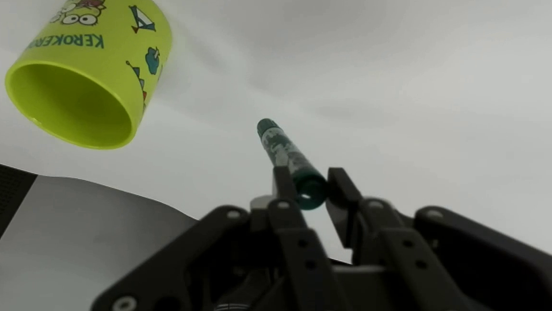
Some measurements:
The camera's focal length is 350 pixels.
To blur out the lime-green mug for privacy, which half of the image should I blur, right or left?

Left

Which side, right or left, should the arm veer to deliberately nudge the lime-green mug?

Left

